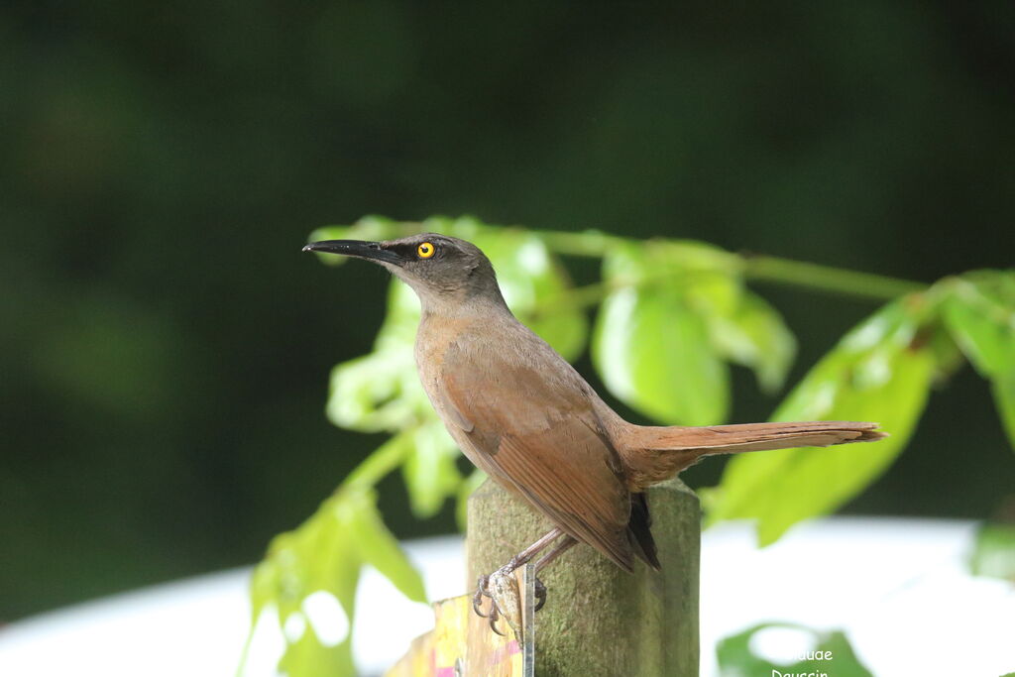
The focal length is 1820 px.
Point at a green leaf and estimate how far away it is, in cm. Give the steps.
Pixel: (835, 394)
Opposite edges: (717, 520), (926, 309)
Size in pixels = √((926 - 717)² + (520 - 309)²) = 297 px
True size ≈ 13.1 cm
Depth = focal length · true size / size in pixels = 1820 · 13.1 / 297 = 80.3 cm
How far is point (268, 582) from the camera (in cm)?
82.2
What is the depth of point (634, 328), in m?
0.866
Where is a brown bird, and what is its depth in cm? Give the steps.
Pixel: (551, 411)
Opposite edges: (307, 245), (661, 480)
Size in pixels = √((661 - 307)² + (480 - 245)²) = 425 px
True size ≈ 16.6 cm
Depth = focal length · true size / size in pixels = 1820 · 16.6 / 425 = 71.1 cm
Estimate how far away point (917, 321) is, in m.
0.812
